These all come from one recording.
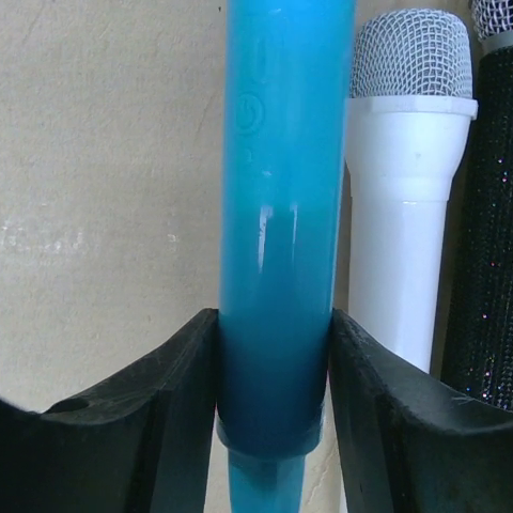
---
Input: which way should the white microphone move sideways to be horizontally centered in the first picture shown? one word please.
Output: left
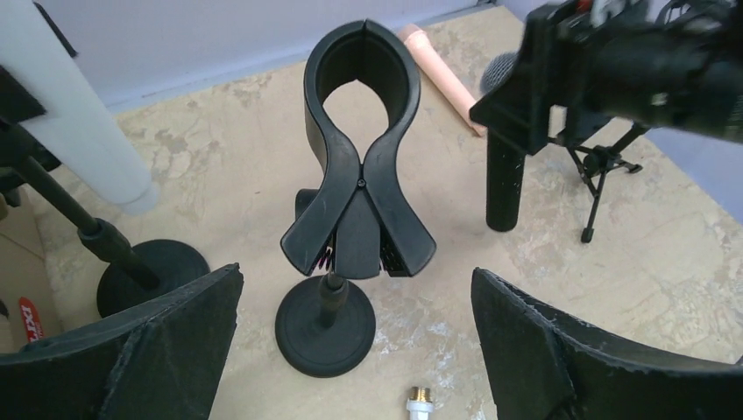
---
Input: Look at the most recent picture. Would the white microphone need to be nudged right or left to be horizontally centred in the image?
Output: right
